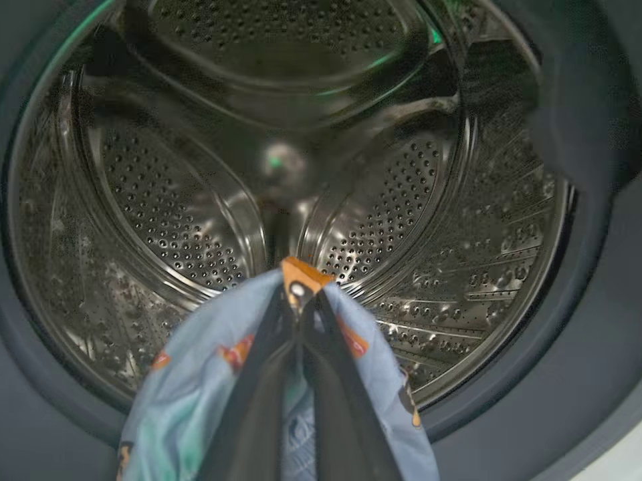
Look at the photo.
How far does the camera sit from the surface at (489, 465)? 21 cm
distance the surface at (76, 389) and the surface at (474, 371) 26 cm
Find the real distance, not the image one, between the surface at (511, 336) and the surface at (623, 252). 10 cm
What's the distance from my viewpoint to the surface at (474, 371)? 25 cm
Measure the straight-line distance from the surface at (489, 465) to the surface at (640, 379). 10 cm
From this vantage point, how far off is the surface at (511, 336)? 24 cm
